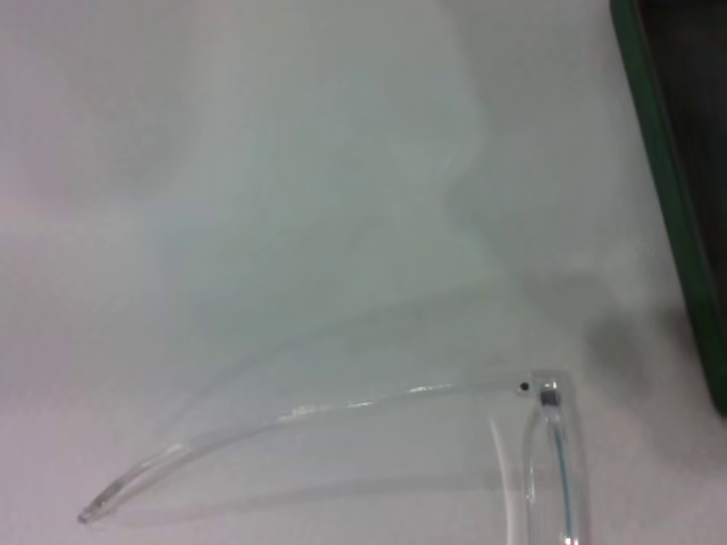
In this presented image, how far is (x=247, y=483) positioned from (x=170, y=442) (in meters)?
0.028

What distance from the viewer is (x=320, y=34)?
0.854 feet

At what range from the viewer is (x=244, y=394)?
0.228 metres

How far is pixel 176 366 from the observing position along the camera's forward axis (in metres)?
0.231

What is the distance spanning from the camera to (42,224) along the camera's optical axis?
0.802ft

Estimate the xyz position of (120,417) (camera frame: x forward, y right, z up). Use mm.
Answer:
(227, -82, -47)

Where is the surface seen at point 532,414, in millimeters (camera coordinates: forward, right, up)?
(222, 52, -45)

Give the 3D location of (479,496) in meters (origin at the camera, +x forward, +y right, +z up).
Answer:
(0.216, 0.034, -0.069)

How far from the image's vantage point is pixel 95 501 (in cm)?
22.1

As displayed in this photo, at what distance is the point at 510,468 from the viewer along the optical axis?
218 mm

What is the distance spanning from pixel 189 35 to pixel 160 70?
0.018 m

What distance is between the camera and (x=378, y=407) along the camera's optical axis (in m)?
0.225

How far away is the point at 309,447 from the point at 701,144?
0.527 ft

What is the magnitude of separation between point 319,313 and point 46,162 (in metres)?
0.114

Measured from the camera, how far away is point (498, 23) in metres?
0.257

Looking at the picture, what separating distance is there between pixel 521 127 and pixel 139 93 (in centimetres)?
14.1

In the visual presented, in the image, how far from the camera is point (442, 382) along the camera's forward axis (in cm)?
22.6

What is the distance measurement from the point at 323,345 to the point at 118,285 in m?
0.074

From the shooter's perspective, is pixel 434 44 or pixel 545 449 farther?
pixel 434 44

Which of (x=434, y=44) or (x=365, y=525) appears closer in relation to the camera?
(x=365, y=525)
